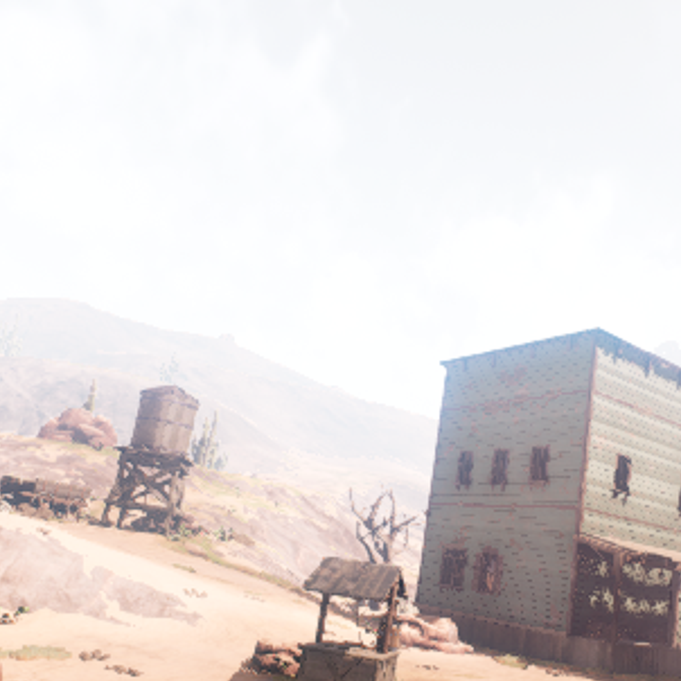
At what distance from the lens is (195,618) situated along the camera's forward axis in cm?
1856

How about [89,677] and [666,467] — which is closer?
[89,677]

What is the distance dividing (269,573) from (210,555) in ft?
9.07

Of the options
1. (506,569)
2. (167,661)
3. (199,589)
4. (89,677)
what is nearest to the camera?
(89,677)

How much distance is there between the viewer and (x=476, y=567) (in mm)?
25501

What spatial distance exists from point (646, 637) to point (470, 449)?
371 inches

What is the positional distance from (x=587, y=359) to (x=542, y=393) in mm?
2225

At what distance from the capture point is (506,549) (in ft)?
80.7

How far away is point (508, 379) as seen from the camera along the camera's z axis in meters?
27.2

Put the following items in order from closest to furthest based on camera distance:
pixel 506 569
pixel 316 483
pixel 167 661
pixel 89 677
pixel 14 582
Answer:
pixel 89 677 < pixel 167 661 < pixel 14 582 < pixel 506 569 < pixel 316 483

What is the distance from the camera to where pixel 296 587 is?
3052 centimetres

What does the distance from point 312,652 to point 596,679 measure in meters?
10.1

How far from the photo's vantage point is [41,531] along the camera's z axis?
67.0 ft

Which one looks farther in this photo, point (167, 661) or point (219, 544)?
point (219, 544)

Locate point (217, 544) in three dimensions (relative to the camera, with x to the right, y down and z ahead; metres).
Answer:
(-5.46, 9.66, 33.84)

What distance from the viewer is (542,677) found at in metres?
17.4

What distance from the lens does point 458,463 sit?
92.4 ft

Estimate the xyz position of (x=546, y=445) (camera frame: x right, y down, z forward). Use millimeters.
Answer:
(7371, 3771, 24395)

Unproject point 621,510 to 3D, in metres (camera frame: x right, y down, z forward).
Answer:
(9.77, 5.94, 23.35)

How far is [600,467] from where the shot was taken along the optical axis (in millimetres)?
23134

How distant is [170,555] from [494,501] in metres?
12.8

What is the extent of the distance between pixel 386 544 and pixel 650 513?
15.5 metres
